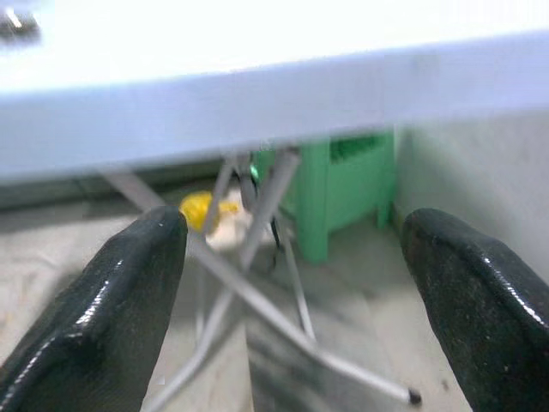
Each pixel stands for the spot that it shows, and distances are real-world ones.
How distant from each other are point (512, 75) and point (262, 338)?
0.823m

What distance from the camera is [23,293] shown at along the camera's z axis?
1.053m

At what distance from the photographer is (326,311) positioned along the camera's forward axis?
92.3 cm

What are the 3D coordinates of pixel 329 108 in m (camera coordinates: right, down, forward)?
(0.028, -0.047, 0.174)

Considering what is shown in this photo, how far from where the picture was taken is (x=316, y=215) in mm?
951

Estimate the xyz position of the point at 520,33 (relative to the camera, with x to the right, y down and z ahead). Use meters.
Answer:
(0.115, -0.078, 0.162)

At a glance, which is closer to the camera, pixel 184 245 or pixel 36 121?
pixel 184 245

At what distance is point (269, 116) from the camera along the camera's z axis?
17.3 cm

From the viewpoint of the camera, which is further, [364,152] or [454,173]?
[364,152]

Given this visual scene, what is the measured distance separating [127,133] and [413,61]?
0.140 m

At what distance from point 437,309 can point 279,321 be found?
0.574 metres

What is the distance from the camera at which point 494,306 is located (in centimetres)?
6.3

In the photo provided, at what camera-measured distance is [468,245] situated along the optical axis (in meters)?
0.072

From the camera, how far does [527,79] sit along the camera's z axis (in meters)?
0.173

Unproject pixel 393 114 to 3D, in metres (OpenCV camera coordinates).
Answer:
(0.061, -0.045, 0.178)

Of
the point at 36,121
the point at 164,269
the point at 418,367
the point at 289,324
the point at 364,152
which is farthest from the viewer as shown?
the point at 364,152

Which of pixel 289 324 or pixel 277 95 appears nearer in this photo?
pixel 277 95

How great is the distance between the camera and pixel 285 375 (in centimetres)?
80.3

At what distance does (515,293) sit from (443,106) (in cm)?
14.1

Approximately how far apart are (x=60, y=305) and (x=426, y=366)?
2.959 feet

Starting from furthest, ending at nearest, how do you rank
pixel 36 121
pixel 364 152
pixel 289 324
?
1. pixel 364 152
2. pixel 289 324
3. pixel 36 121

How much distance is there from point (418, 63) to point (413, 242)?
0.356 feet

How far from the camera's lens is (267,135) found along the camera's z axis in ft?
0.582
